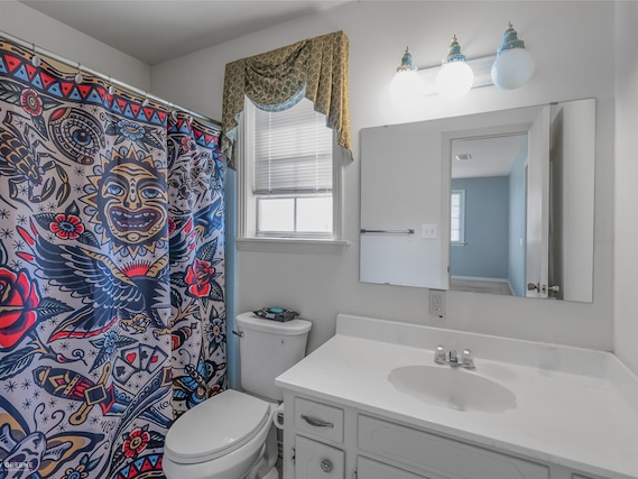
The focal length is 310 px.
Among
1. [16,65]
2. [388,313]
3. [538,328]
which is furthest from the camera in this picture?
[388,313]

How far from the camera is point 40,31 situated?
161 centimetres

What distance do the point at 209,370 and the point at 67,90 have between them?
4.90ft

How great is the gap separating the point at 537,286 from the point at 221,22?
2.02 metres

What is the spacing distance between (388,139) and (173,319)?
140 cm

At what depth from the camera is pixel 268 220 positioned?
76.1 inches

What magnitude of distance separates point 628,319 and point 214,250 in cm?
177

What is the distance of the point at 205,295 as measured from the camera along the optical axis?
1.75 meters

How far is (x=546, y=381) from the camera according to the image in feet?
3.72

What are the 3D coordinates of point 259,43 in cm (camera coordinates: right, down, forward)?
(-34, -113, 179)

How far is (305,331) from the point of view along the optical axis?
62.4 inches

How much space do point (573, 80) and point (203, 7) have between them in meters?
1.70

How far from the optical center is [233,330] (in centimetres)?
191

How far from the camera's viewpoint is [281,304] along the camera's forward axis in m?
1.75

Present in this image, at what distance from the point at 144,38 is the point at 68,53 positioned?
0.41 metres

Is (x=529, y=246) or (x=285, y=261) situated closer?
(x=529, y=246)

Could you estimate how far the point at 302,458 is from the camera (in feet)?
3.56

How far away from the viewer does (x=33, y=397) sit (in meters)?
1.06

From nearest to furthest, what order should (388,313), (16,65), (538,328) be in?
(16,65) < (538,328) < (388,313)

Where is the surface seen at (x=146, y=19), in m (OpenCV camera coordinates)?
(-0.94, -1.20, 1.68)

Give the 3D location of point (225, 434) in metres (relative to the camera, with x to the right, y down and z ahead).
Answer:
(-0.38, 0.80, 1.27)

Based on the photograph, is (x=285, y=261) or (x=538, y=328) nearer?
(x=538, y=328)

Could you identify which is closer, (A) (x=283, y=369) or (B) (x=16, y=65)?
(B) (x=16, y=65)
